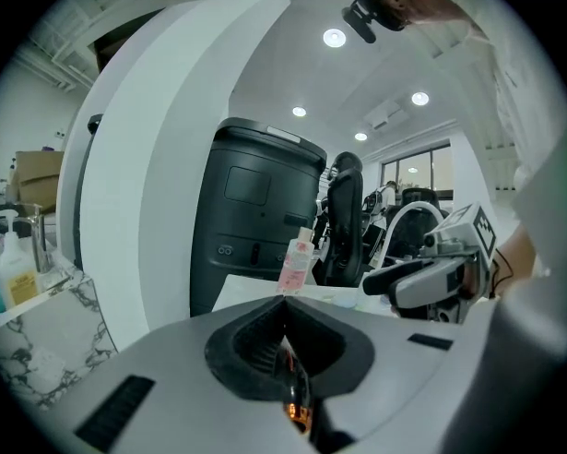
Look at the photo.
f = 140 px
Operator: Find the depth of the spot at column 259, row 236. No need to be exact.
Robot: about 54 centimeters
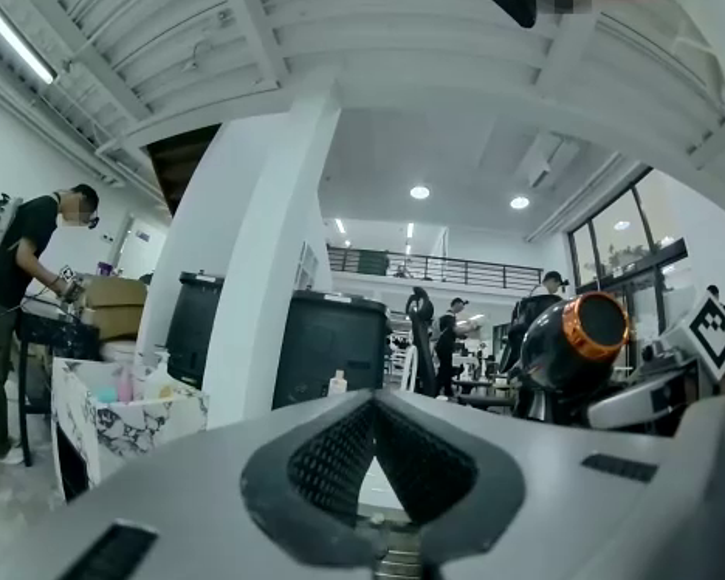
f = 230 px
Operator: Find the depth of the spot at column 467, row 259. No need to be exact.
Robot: about 632 centimeters
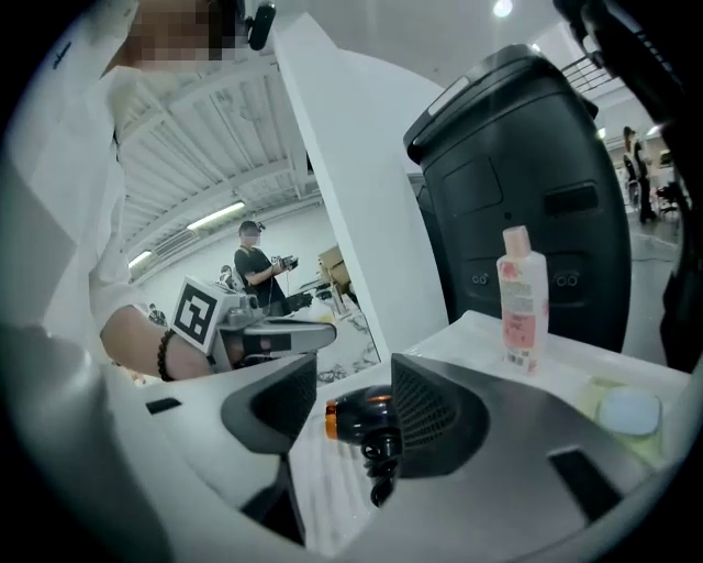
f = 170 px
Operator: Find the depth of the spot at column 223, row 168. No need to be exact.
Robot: about 192 centimeters
